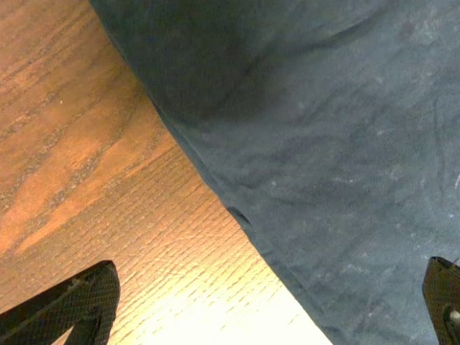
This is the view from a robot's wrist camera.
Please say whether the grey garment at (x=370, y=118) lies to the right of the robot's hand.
yes
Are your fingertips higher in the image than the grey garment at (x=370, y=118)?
no
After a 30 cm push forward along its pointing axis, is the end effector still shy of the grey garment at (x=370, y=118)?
no
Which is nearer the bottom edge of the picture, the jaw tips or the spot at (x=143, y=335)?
the spot at (x=143, y=335)
